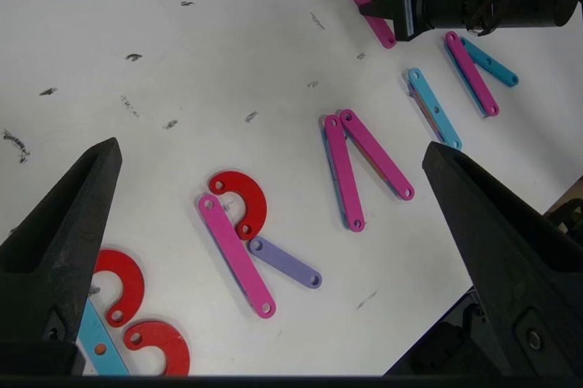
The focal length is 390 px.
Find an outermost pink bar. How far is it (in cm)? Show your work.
Location: (357, 130)
Endpoints: (341, 111), (411, 198)
Size in the image = √((411 - 341)² + (198 - 111)²) = 112 px
Physical size ≈ 13.0 cm
Distance = focal length × physical size / size in the image = 390 × 13.0 / 112 = 45.3 cm
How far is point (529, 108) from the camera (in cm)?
56.8
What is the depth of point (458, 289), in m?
0.466
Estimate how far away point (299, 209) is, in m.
0.415
